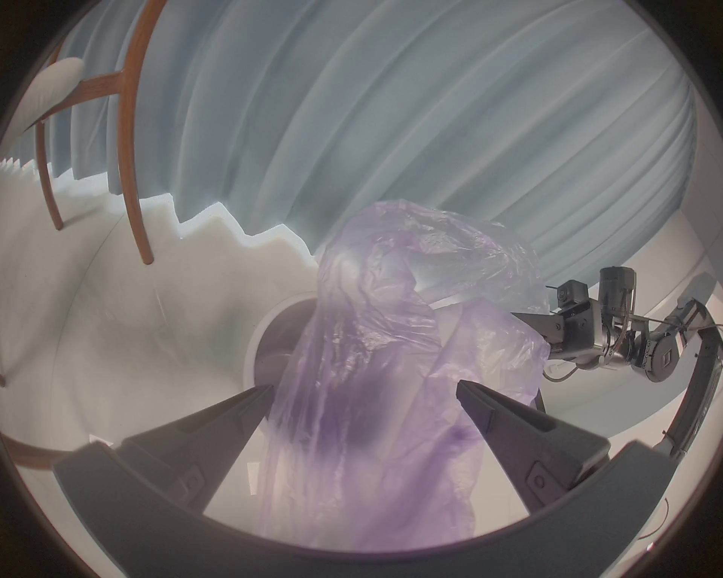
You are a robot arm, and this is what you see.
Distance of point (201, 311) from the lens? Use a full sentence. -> The z-distance from the camera to point (201, 311) is 34.8 centimetres.
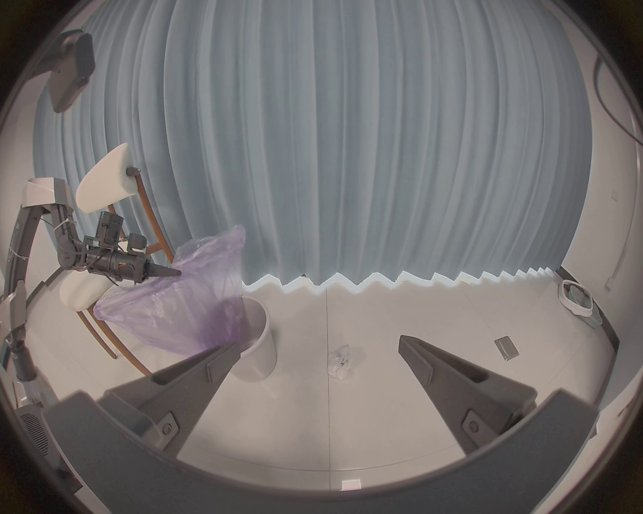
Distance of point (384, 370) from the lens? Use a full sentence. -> The z-distance from the camera to point (384, 370) is 51.7 centimetres.
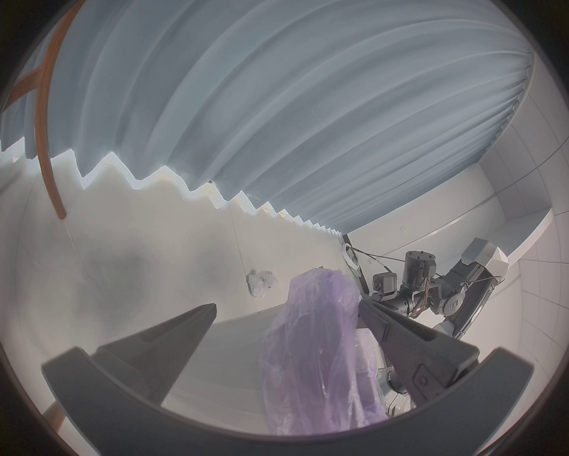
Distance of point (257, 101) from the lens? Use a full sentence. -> The z-distance from the camera to point (257, 101) is 32.9 centimetres.
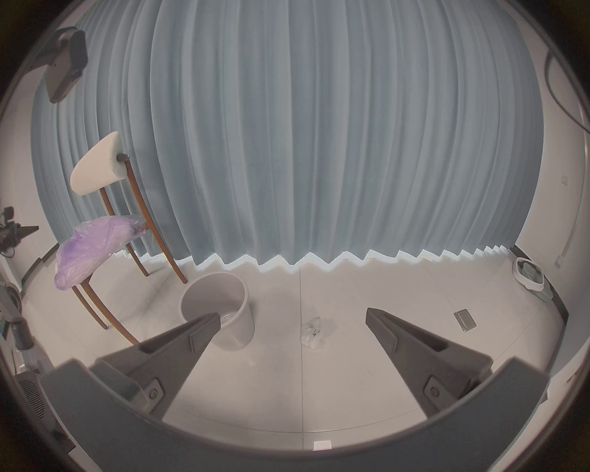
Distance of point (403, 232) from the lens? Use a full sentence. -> The z-distance from the camera to point (403, 232) is 75.0 centimetres.
